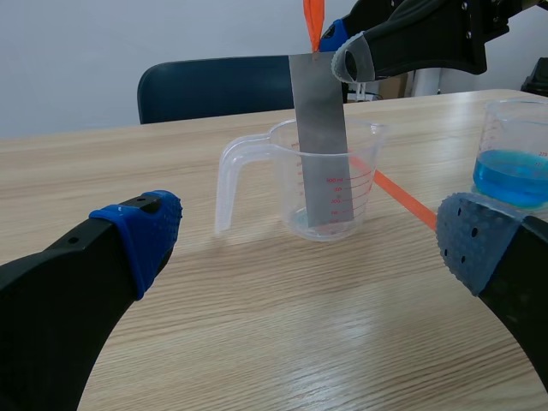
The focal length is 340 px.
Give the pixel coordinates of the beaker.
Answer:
(365, 170)

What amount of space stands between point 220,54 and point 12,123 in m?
0.750

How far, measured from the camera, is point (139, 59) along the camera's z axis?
1.150 metres

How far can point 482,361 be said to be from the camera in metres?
0.189

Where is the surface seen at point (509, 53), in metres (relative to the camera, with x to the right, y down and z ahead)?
(1.258, -0.856, 1.800)

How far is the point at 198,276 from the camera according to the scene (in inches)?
10.00

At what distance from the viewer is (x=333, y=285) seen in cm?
24.3

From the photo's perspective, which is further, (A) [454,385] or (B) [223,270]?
(B) [223,270]

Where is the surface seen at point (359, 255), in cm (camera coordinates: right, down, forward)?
(6.6, 3.6, 27.2)

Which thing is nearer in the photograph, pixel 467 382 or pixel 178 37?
pixel 467 382

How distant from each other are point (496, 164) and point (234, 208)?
25.9 centimetres

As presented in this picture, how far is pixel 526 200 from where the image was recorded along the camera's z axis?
0.321 m

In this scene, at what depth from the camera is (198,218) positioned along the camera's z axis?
323mm

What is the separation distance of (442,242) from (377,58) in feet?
0.380

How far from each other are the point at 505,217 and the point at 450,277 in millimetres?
187

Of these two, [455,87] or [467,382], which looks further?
[455,87]

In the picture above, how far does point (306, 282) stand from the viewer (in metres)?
0.247

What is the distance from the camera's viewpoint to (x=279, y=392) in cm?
17.6
